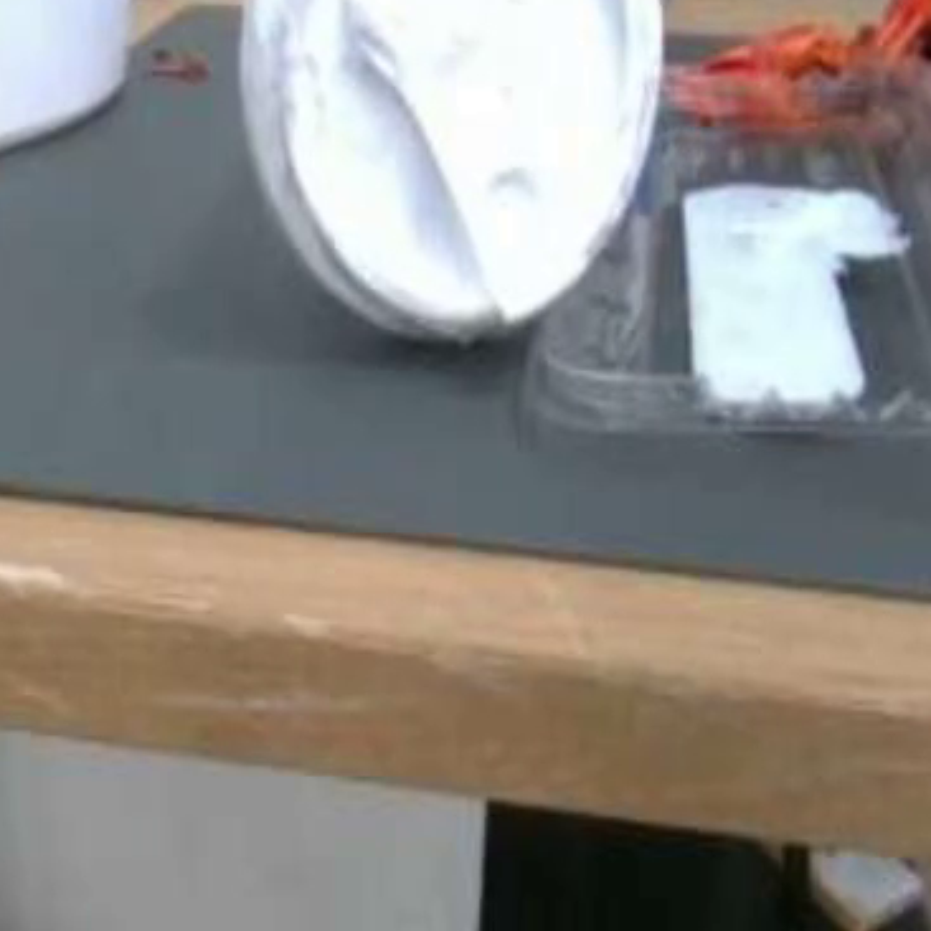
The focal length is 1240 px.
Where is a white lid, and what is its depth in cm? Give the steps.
Position in the image: (457, 8)
Edge pixels: (246, 16), (661, 72)
Apparent span = sqrt((661 - 246)^2 + (72 - 16)^2) = 419 px
Physical span ≈ 8.5 cm
Depth = focal length * physical span / apparent span = 1240 * 8.5 / 419 = 25.2 cm
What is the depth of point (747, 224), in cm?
32.2
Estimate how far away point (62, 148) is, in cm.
39.9
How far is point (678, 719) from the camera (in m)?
0.19
